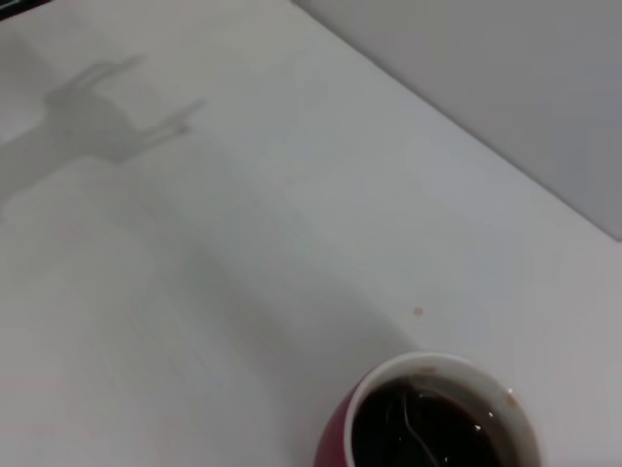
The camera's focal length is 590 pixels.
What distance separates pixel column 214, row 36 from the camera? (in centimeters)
about 49.8cm
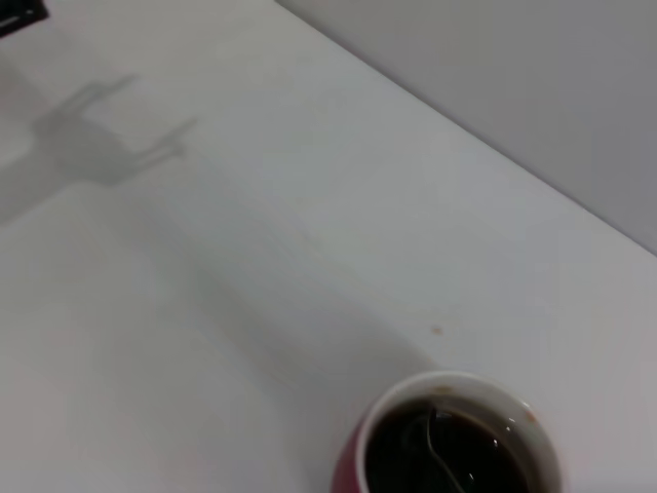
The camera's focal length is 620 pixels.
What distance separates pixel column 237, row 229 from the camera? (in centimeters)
about 39.8cm
